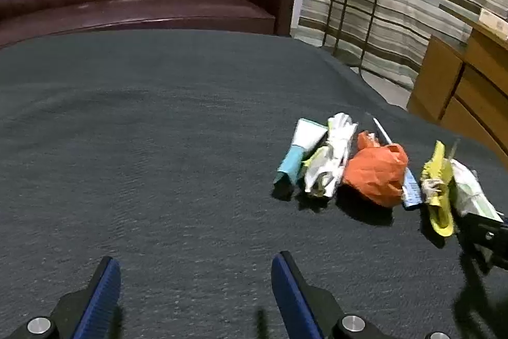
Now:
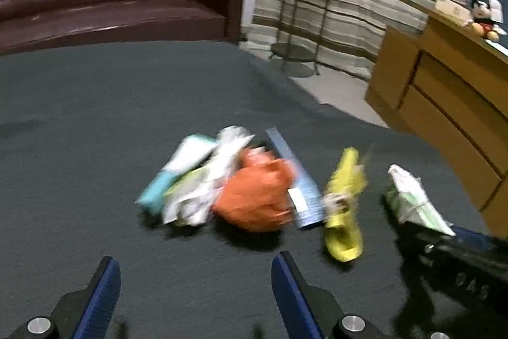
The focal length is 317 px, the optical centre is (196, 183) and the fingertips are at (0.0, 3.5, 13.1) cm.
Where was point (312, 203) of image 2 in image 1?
[412, 187]
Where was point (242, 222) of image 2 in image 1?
[370, 196]
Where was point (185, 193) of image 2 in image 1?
[317, 167]
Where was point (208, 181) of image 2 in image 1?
[333, 159]
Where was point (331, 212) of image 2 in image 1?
[430, 195]
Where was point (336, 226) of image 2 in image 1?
[436, 207]
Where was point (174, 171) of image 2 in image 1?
[302, 147]
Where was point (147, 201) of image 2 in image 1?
[286, 171]
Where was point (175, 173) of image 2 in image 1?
[303, 149]
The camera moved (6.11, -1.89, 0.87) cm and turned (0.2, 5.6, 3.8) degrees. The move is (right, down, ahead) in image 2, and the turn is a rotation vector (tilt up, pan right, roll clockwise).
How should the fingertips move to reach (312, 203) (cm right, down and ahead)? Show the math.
In image 1: (412, 187)
Lens distortion: too large to triangulate
Estimated depth: about 19.7 cm
Right of the camera: about 7.5 cm
Down from the camera: about 1.3 cm
Offset = (right, down, depth) - fingertips = (7.5, 1.3, 19.7) - (0.0, 3.5, 13.1) = (7.5, -2.2, 6.6) cm
Between the fingers? no
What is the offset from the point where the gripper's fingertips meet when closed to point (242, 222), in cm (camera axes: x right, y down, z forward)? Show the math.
In image 1: (370, 196)
Lens distortion: too large to triangulate
Estimated depth: about 17.0 cm
Right of the camera = (x - centre x) * depth / focal length = (242 - 196) * 17.0 / 317 = 2.5 cm
Down from the camera = (y - centre y) * depth / focal length = (222 - 183) * 17.0 / 317 = 2.1 cm
Offset = (right, down, depth) - fingertips = (2.5, 2.1, 17.0) - (0.0, 3.5, 13.1) = (2.5, -1.4, 3.9) cm
Between the fingers? no
